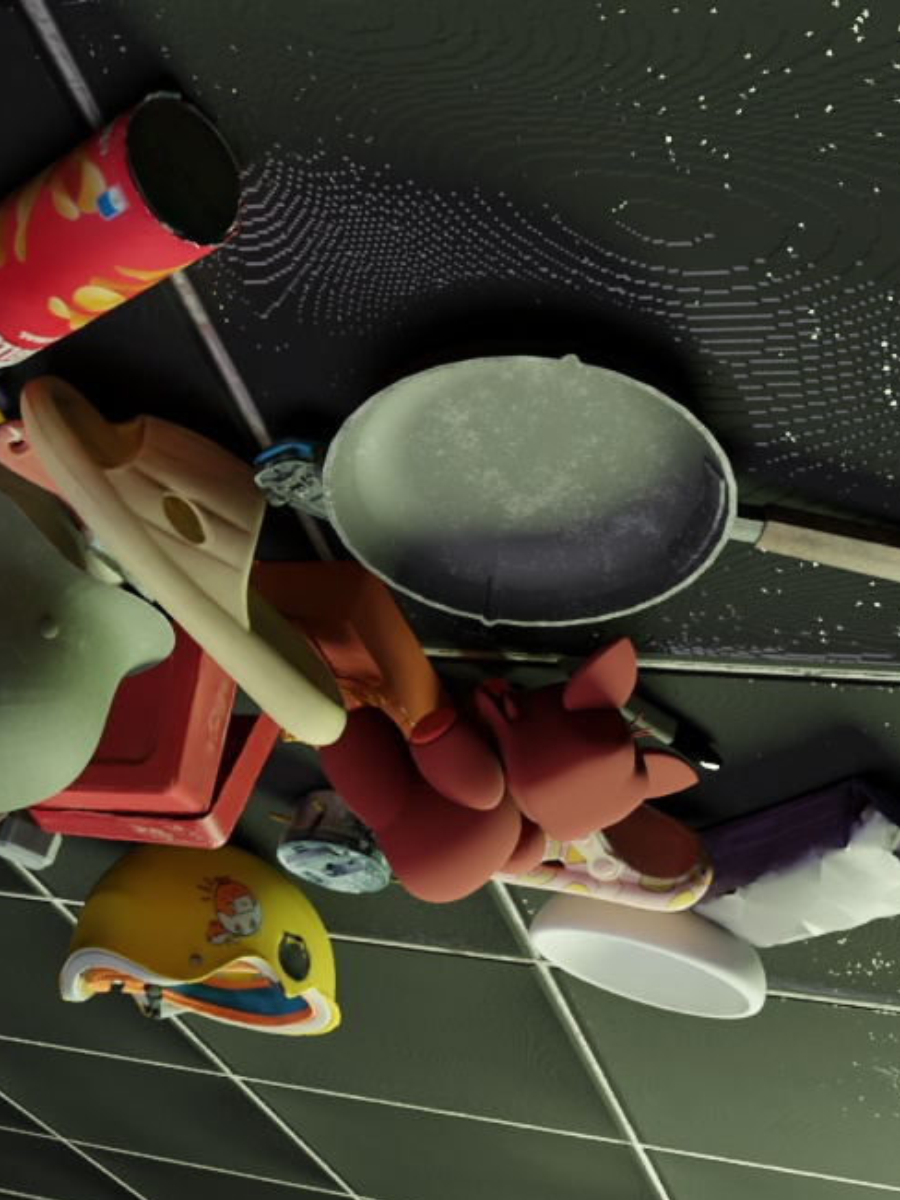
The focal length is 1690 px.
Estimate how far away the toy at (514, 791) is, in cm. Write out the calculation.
Edges: (326, 774), (698, 774)
Physical span ≈ 22.6 cm
Span in pixels = 698 − 326 = 372 px
Depth = focal length × physical span ÷ span in pixels = 1690 × 22.6 ÷ 372 = 102.7 cm
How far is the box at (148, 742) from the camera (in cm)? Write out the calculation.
Edges: (184, 630), (40, 830)
Physical span ≈ 16.5 cm
Span in pixels = √((184 − 40)² + (830 − 630)²) = 246 px
Depth = focal length × physical span ÷ span in pixels = 1690 × 16.5 ÷ 246 = 113.4 cm
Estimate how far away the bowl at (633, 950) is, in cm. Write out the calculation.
Edges: (528, 927), (766, 984)
Physical span ≈ 18.2 cm
Span in pixels = √((766 − 528)² + (984 − 927)²) = 245 px
Depth = focal length × physical span ÷ span in pixels = 1690 × 18.2 ÷ 245 = 125.5 cm
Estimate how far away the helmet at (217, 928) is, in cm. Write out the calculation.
Edges: (60, 972), (340, 1014)
Physical span ≈ 23.9 cm
Span in pixels = √((340 − 60)² + (1014 − 972)²) = 283 px
Depth = focal length × physical span ÷ span in pixels = 1690 × 23.9 ÷ 283 = 142.7 cm
